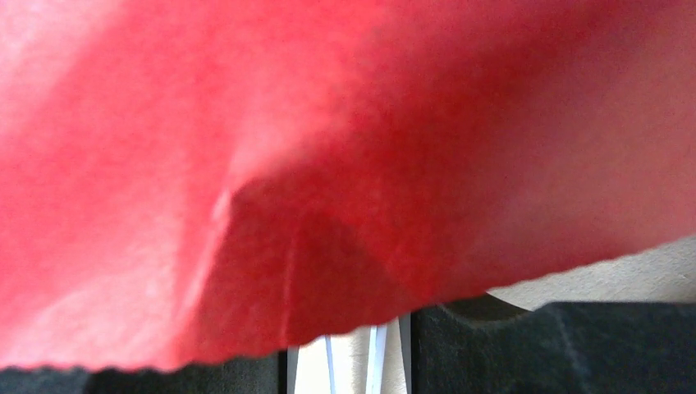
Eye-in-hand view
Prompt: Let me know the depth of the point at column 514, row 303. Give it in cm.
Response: It's roughly 13.2 cm from the lens.

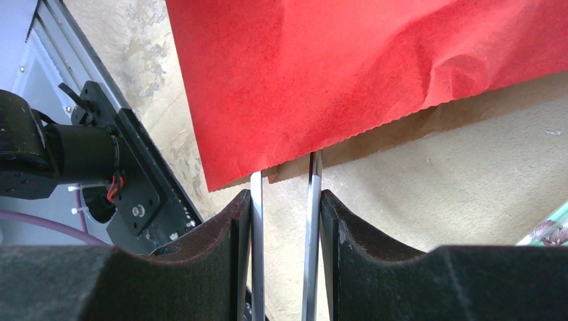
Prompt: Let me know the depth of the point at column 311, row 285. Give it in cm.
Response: It's roughly 13.0 cm from the lens.

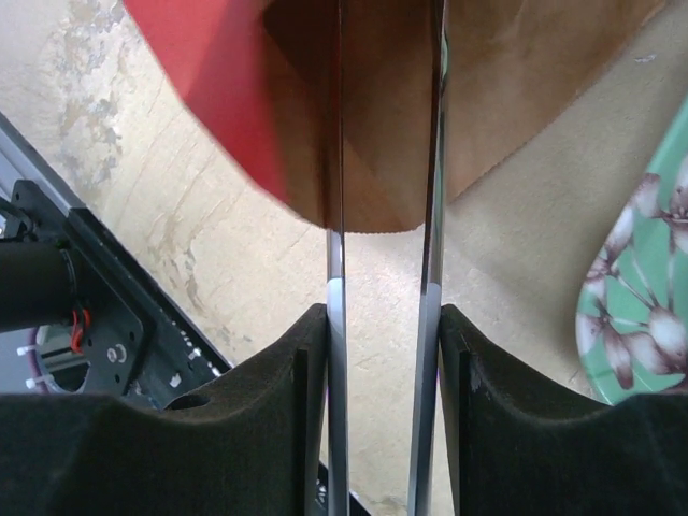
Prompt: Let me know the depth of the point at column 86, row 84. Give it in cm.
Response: It's roughly 35.5 cm from the lens.

